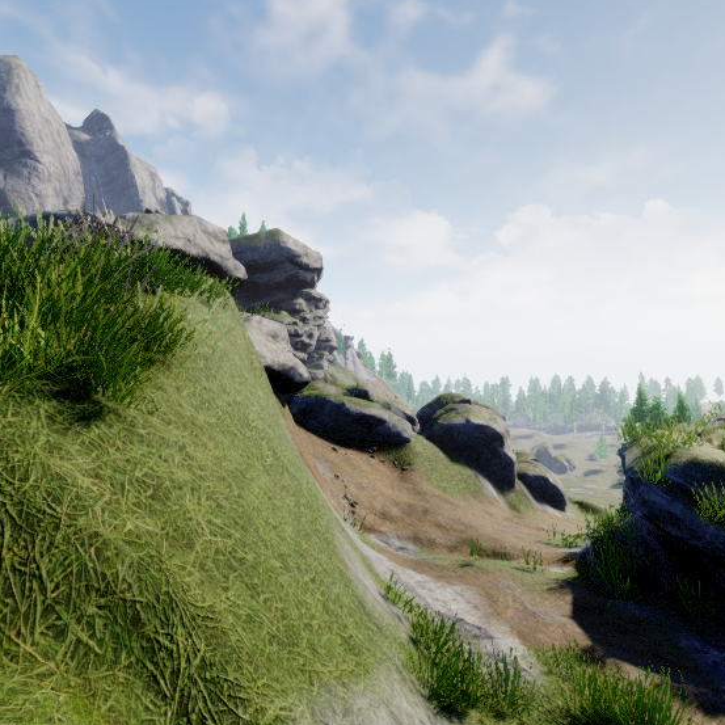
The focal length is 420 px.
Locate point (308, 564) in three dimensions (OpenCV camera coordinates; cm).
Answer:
(-58, 220, 464)

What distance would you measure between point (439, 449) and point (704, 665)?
1739cm

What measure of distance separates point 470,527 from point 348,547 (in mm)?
10378

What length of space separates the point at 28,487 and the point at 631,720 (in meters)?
6.92

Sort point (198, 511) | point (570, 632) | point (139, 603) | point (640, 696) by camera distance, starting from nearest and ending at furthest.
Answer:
point (139, 603)
point (198, 511)
point (640, 696)
point (570, 632)

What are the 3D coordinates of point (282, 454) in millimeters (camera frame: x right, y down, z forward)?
(-1289, 1501, 6908)

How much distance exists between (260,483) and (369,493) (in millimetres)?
13152

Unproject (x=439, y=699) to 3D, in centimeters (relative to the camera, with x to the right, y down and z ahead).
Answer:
(94, 405, 511)

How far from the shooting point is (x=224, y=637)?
9.60ft

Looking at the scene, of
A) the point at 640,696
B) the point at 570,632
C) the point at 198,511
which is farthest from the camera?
the point at 570,632

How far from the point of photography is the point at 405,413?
83.8 feet

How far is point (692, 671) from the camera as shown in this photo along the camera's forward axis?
254 inches

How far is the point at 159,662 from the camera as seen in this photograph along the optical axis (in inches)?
102

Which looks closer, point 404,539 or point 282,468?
point 282,468

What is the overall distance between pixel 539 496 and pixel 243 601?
28.2 metres

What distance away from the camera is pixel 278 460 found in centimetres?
641

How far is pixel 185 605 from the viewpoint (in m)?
2.88

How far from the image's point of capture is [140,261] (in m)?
6.06

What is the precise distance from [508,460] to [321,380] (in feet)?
40.9

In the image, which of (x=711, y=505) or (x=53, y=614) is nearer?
(x=53, y=614)

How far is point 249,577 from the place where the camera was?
11.6 feet

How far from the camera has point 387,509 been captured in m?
16.8
